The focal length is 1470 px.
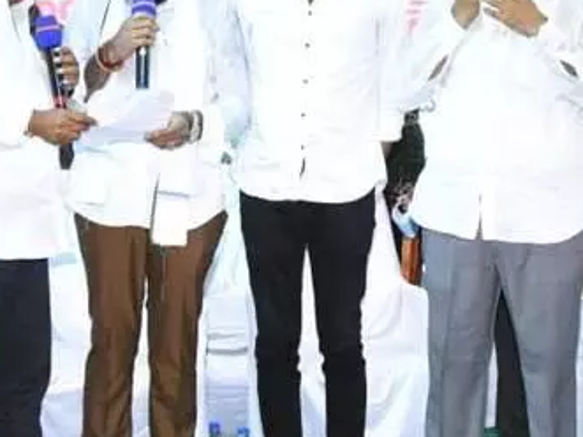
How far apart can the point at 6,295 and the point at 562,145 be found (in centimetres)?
146

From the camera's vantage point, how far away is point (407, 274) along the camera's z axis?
17.9ft

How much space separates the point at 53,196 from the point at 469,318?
111 cm

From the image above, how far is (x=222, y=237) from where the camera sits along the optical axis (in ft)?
14.0

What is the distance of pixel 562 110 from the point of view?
3.71 m

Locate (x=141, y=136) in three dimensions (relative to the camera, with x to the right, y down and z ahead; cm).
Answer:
(-39, -21, 380)

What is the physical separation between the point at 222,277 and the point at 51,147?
2.88 ft

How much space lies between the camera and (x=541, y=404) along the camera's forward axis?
3784mm

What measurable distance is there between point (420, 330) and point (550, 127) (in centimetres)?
96

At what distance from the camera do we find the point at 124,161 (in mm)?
3861

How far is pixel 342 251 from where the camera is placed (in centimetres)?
390

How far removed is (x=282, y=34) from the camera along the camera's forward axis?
3877 mm

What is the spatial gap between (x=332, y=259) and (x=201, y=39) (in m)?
0.68

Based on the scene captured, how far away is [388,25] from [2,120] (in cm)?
105

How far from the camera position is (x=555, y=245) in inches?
146

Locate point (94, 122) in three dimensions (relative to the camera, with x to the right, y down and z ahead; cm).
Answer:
(-50, -24, 373)

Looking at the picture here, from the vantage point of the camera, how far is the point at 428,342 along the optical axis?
12.8ft

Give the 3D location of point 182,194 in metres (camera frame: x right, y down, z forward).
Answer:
(-0.29, -0.06, 3.87)
